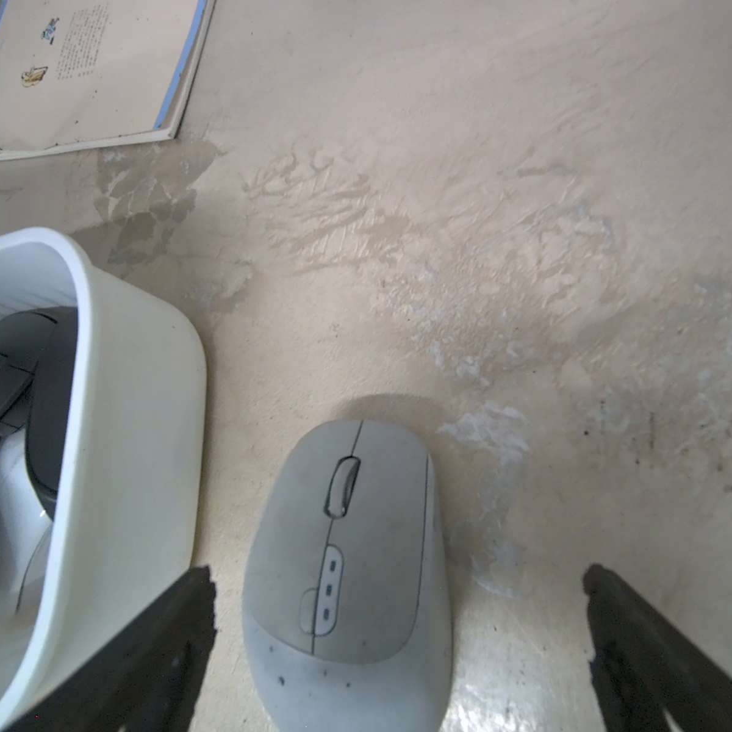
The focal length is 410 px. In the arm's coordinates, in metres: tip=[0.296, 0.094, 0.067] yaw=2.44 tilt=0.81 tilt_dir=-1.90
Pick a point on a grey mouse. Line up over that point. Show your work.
Grey mouse: pixel (351, 558)
Going straight down, the gripper lands at: (441, 570)
Offset right in the picture ≈ -0.024 m
Offset up in the picture ≈ 0.003 m
Picture right, in the arm's axes = (cos(yaw), sin(yaw)) = (cos(2.44), sin(2.44)) = (-0.764, 0.645)
Picture up, in the arm's axes = (-sin(yaw), cos(yaw)) = (-0.645, -0.764)
Move = offset right * picture right + offset up * picture up = -0.024 * (-0.764, 0.645) + 0.003 * (-0.645, -0.764) = (0.016, -0.018) m
Goal = tip + move = (0.296, 0.094) + (0.016, -0.018) = (0.312, 0.076) m
Distance to move = sqrt(0.016^2 + (-0.018)^2) = 0.024 m
Lined up already (within 0.02 m)? 0.024 >= 0.02, so no
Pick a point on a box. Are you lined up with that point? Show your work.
Box: pixel (136, 394)
Going straight down, the gripper lands at: (441, 570)
Offset right in the picture ≈ -0.106 m
Offset up in the picture ≈ 0.052 m
Picture right, in the arm's axes = (cos(yaw), sin(yaw)) = (cos(2.44), sin(2.44)) = (-0.764, 0.645)
Picture up, in the arm's axes = (-sin(yaw), cos(yaw)) = (-0.645, -0.764)
Move = offset right * picture right + offset up * picture up = -0.106 * (-0.764, 0.645) + 0.052 * (-0.645, -0.764) = (0.047, -0.108) m
Goal = tip + move = (0.296, 0.094) + (0.047, -0.108) = (0.343, -0.014) m
Distance to move = sqrt(0.047^2 + (-0.108)^2) = 0.118 m
Lined up (within 0.02 m)? 0.118 >= 0.02, so no
